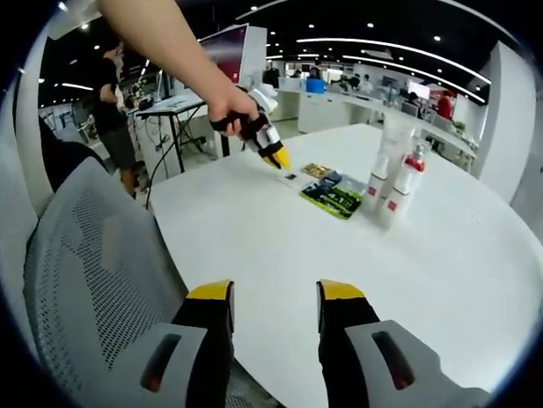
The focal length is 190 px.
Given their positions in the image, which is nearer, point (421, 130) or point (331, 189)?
point (331, 189)

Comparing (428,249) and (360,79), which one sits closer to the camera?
(428,249)

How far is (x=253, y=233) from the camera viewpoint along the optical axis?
29.2 centimetres

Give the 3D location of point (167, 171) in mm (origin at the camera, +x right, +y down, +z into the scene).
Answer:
(-1051, -325, 1657)

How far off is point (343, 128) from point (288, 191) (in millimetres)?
665

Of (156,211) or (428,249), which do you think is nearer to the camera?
(428,249)

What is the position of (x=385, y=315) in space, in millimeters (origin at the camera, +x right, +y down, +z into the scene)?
(147, 146, 175)

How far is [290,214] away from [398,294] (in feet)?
0.741

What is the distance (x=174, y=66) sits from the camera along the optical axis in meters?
0.209

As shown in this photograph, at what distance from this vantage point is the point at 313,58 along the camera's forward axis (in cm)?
433.4

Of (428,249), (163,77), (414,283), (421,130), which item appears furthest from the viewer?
(421,130)

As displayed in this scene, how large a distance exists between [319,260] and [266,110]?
301mm

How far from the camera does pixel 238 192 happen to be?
1.247 ft

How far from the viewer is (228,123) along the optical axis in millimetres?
337

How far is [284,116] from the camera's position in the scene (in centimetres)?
363.4

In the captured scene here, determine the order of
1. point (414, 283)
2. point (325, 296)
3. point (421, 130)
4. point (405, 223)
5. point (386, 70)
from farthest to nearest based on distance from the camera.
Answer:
point (386, 70) > point (421, 130) > point (405, 223) > point (414, 283) > point (325, 296)

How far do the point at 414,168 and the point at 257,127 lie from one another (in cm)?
30.1

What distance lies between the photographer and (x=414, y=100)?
109.31 inches

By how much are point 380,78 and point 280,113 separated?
3447mm

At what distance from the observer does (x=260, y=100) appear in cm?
34.0

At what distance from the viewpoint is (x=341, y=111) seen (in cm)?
239.7

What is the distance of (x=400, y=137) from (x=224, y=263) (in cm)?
34.2

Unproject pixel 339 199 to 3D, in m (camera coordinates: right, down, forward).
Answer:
(0.136, -0.009, 0.358)
